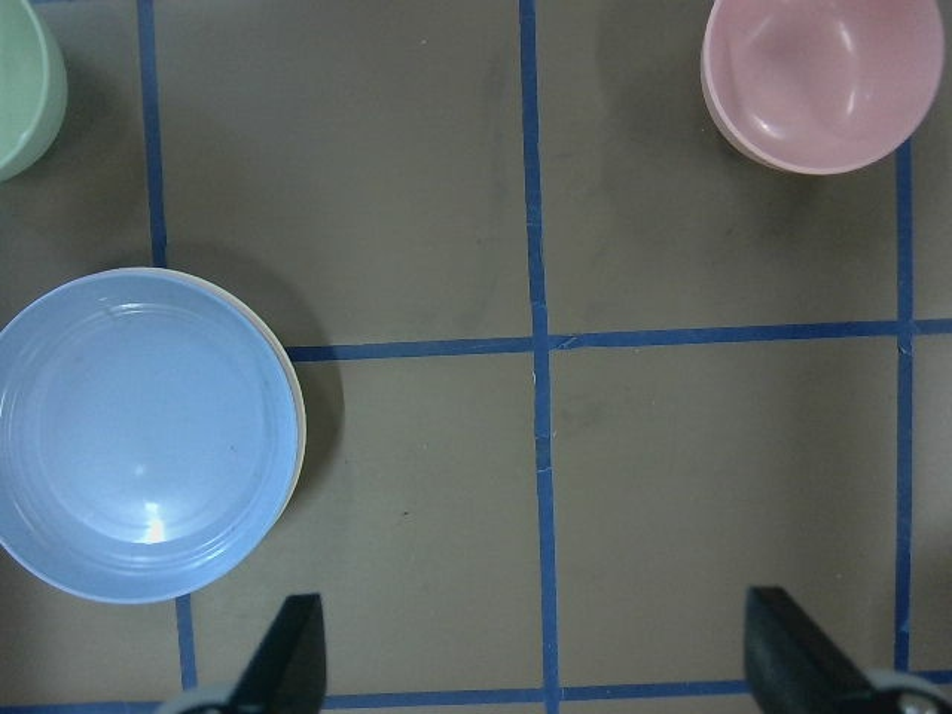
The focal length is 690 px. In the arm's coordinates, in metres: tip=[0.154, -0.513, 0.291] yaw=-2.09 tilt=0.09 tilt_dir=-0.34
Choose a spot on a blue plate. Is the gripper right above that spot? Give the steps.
Blue plate: at (153, 408)
Spot straight below the gripper: (506, 441)
Error right in the picture ≈ -0.232 m
Error up in the picture ≈ 0.027 m
Picture right, in the arm's axes = (cos(yaw), sin(yaw)) = (cos(-2.09), sin(-2.09)) = (-0.496, -0.868)
Picture up, in the arm's axes = (-sin(yaw), cos(yaw)) = (0.868, -0.496)
Move = error right × picture right + error up × picture up = -0.232 × (-0.496, -0.868) + 0.027 × (0.868, -0.496) = (0.139, 0.188) m
New position = tip + move = (0.154, -0.513) + (0.139, 0.188) = (0.293, -0.325) m
Distance to move = √(0.139² + 0.188²) = 0.234 m
Lined up (within 0.02 m)? 0.234 ≥ 0.02, so no
